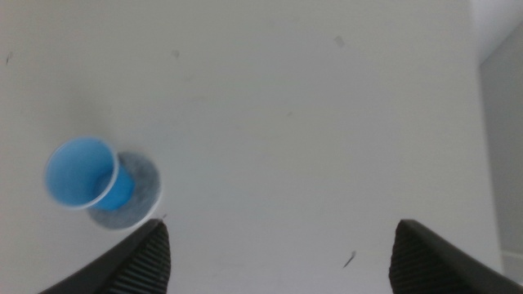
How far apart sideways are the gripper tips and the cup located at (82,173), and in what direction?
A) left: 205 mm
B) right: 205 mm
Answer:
A
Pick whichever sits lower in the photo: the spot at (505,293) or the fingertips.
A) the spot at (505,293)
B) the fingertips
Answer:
A
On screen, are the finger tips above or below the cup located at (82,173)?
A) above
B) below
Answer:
B
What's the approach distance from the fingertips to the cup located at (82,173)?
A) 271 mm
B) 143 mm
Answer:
A
